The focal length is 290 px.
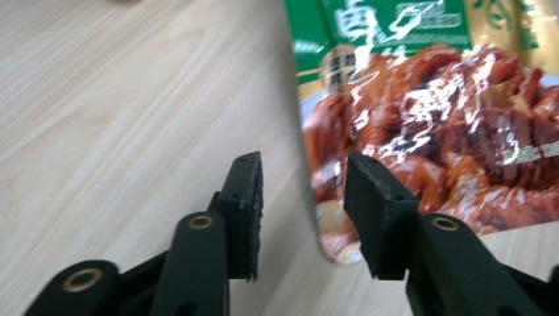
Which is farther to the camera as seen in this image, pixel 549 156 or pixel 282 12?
pixel 282 12

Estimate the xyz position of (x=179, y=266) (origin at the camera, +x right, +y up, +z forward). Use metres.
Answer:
(-0.019, -0.021, 0.056)

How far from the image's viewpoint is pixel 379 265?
0.078 m

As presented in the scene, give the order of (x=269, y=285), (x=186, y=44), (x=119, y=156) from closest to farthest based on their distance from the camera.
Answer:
1. (x=269, y=285)
2. (x=119, y=156)
3. (x=186, y=44)

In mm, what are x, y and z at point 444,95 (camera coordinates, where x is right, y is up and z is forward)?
(87, 32, 147)

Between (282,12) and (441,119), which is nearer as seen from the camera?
(441,119)

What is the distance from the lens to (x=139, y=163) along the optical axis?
0.147 metres

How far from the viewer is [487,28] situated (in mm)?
156

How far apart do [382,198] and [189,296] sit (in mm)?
52

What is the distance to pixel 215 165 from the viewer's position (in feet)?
0.488

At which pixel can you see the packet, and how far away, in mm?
[422, 124], 144 mm

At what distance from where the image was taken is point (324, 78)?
5.74 inches

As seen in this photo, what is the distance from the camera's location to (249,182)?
0.084 metres

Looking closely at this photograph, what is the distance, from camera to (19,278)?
0.125m

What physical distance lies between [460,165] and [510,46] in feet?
0.255

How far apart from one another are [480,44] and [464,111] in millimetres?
41

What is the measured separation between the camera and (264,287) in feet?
0.418

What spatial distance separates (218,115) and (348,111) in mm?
71
